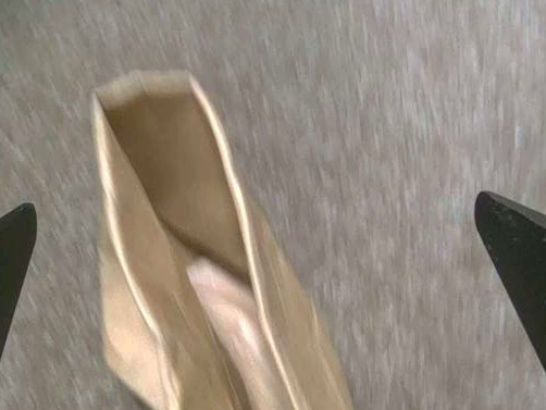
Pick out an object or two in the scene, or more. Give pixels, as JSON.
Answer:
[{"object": "cardboard scrap", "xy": [222, 377]}]

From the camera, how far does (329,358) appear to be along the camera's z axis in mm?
224

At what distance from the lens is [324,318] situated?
23.4 cm

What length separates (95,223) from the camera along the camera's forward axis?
0.237 meters

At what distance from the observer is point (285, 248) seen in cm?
23.7

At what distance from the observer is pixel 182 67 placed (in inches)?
9.75

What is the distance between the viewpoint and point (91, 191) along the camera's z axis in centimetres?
23.9

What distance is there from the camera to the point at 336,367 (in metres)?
0.226
